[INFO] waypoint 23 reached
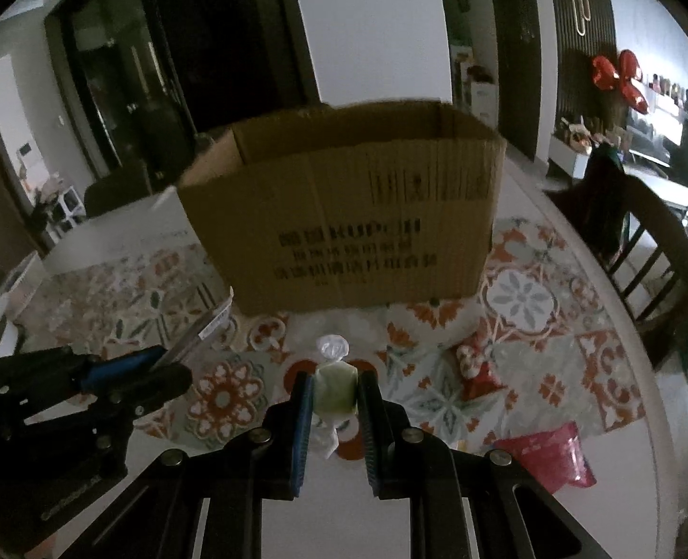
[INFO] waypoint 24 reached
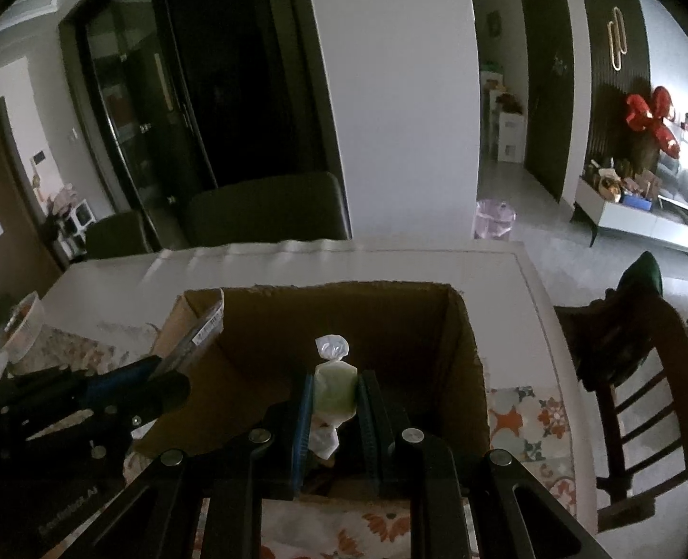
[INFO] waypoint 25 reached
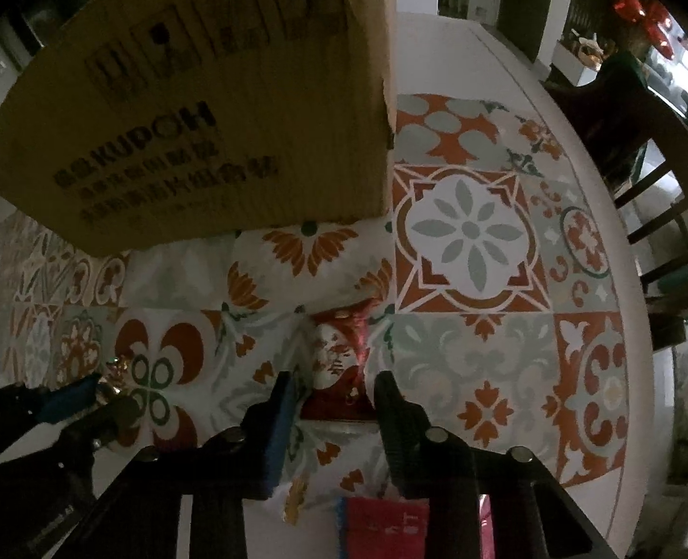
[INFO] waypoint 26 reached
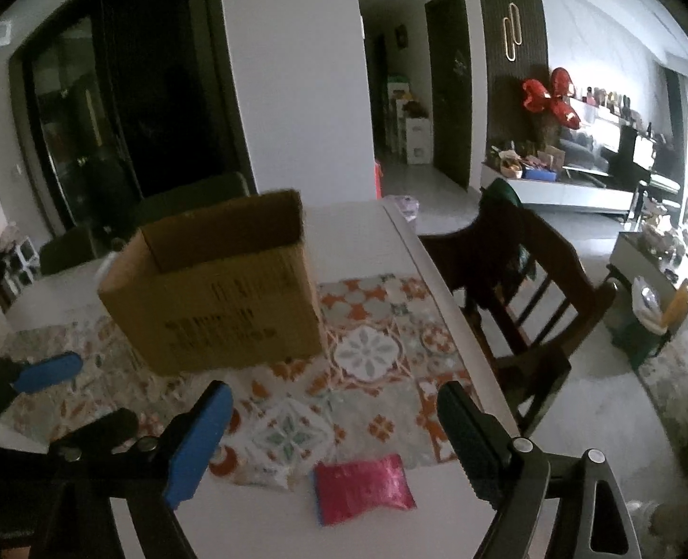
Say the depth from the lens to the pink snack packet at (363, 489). 19.0 centimeters
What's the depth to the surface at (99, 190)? 130.4 centimeters
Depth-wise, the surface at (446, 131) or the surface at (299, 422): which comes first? The surface at (299, 422)
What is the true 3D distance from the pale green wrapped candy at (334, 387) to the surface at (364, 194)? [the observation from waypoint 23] 12.3 centimeters
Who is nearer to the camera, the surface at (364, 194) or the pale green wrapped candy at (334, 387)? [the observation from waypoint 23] The pale green wrapped candy at (334, 387)
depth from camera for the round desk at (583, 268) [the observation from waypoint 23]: 26.1 centimeters
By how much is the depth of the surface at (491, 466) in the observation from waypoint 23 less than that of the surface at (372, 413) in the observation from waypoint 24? 2.7 centimeters
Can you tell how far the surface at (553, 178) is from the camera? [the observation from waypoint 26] 180.4 centimeters
